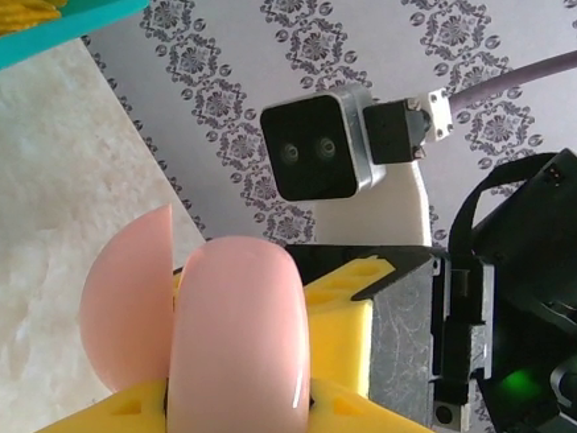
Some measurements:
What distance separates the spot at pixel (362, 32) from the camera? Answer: approx. 58.4 centimetres
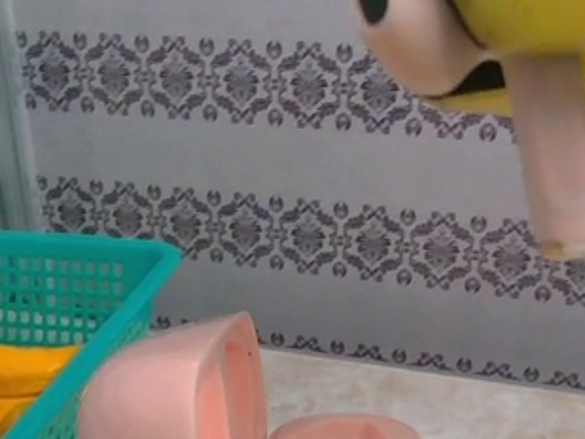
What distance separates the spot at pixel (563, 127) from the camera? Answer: approx. 6.2 centimetres
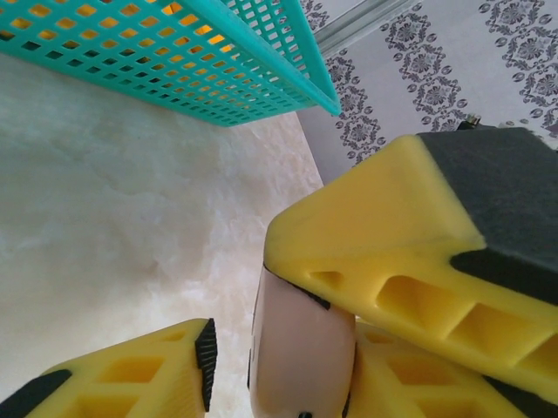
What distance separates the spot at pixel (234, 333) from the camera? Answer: approx. 23.8 centimetres
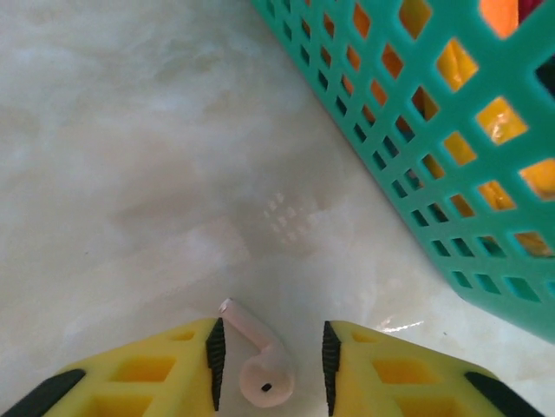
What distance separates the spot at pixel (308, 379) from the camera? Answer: approx. 10.6 centimetres
